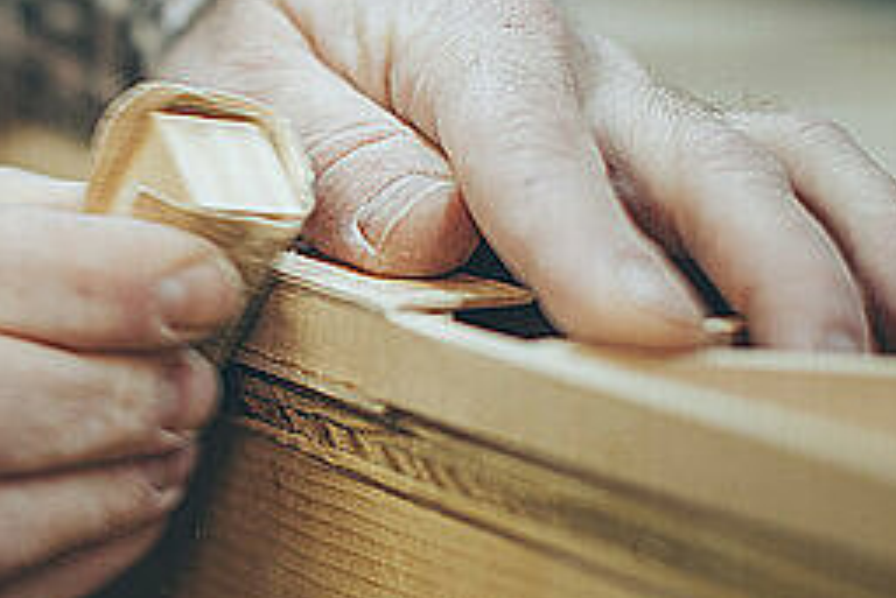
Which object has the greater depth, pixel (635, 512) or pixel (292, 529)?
pixel (292, 529)
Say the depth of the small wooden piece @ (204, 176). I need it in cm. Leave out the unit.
35.3
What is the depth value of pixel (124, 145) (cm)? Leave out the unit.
36.2
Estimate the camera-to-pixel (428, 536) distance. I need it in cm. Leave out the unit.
35.1
